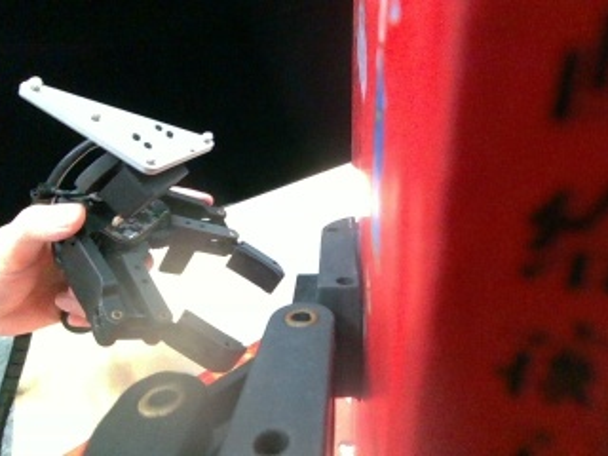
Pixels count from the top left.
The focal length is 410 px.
Work out how far the spot at pixel (x=76, y=284) is from the camera's viewpoint.
About 22.4 cm.

Can you see whether the spot at pixel (x=200, y=247) or the spot at pixel (x=158, y=417) is farther from the camera?
The spot at pixel (x=200, y=247).

Of the spot at pixel (x=253, y=116) and the spot at pixel (x=78, y=379), which sits deeper in the scene?
The spot at pixel (x=253, y=116).

Is the camera more than 70 cm away from the spot at pixel (x=42, y=141)?
Yes.

Please tell me the depth of the spot at pixel (x=192, y=105) as seen from the camera.
About 119.9 cm.

What is the true 3D distance from the spot at pixel (x=158, y=417) to the spot at pixel (x=76, y=284)?
About 18.7 cm.

